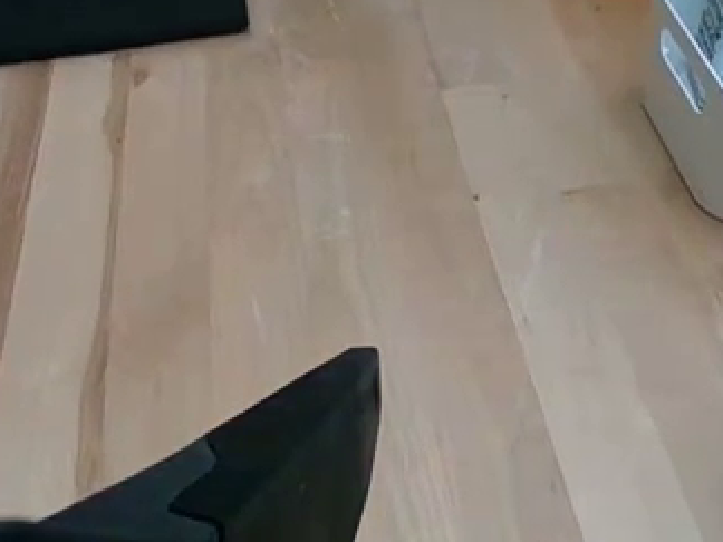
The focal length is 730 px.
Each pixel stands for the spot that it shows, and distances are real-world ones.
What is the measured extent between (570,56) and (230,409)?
30.0 cm

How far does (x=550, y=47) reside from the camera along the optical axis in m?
0.46

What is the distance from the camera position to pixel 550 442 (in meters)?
0.30

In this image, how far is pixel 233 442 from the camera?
0.08 meters

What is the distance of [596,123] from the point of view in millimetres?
413

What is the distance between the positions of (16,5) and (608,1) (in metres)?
0.40

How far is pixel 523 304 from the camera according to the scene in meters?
0.35

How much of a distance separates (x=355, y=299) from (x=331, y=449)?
0.28 meters

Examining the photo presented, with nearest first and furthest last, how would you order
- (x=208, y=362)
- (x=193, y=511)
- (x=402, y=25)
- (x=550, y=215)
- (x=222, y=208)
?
1. (x=193, y=511)
2. (x=208, y=362)
3. (x=550, y=215)
4. (x=222, y=208)
5. (x=402, y=25)

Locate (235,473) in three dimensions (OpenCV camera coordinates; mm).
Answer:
(-11, 19, 71)

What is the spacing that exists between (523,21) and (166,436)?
34.2cm

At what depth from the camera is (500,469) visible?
300 millimetres

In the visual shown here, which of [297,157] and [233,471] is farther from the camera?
[297,157]

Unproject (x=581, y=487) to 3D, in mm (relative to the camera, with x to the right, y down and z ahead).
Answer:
(91, 90, 290)

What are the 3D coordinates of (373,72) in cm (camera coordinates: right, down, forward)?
(0.9, -12.6, 46.2)

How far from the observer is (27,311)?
0.38 metres

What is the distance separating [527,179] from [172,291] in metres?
0.19

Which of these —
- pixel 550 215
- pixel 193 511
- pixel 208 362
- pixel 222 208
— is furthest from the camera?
pixel 222 208

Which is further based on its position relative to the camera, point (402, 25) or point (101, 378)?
point (402, 25)

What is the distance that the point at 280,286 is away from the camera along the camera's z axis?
0.37 m

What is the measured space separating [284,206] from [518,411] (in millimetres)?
171

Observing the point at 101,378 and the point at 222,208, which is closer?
the point at 101,378

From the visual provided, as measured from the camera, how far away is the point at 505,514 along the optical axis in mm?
289
